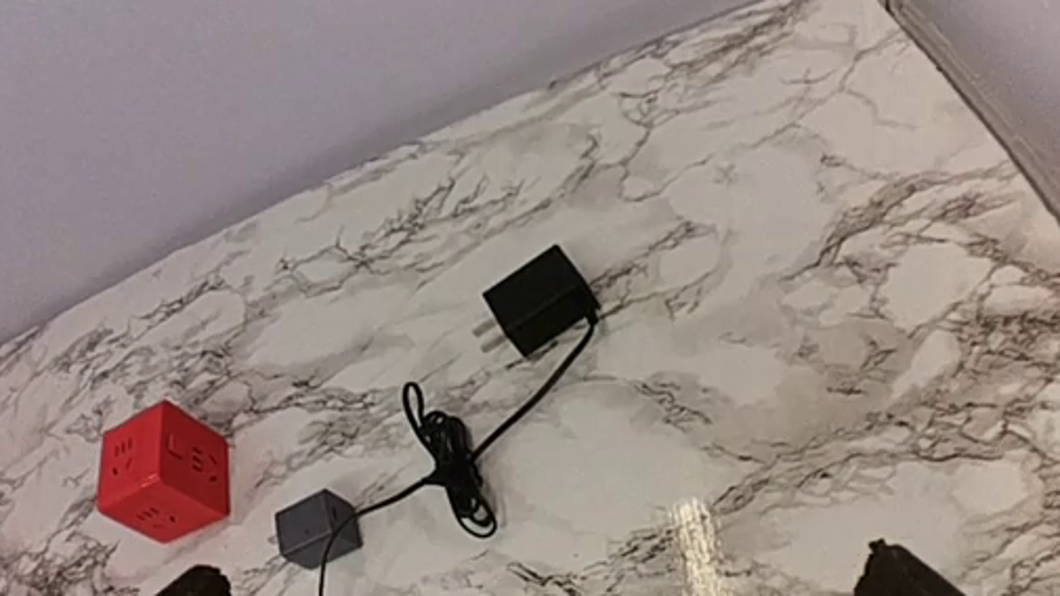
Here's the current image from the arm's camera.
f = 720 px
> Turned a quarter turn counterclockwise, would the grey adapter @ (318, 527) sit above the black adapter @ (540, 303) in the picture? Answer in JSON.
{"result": "no"}
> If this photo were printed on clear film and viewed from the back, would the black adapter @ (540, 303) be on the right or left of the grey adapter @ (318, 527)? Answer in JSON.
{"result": "left"}
